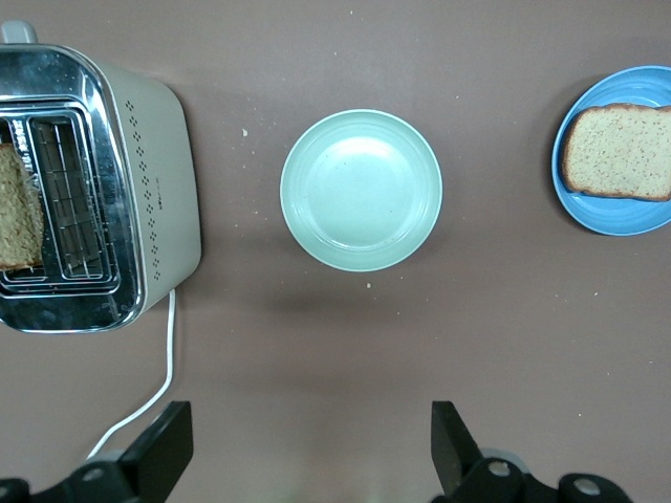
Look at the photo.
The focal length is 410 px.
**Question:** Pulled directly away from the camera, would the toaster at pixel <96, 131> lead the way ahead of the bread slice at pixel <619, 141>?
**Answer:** No.

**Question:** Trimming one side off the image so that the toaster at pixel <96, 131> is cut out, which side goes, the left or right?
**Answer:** Left.

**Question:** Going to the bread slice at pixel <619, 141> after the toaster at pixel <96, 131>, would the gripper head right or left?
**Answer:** Right.

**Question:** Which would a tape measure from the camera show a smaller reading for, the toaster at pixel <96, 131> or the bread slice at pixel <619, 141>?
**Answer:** The toaster.

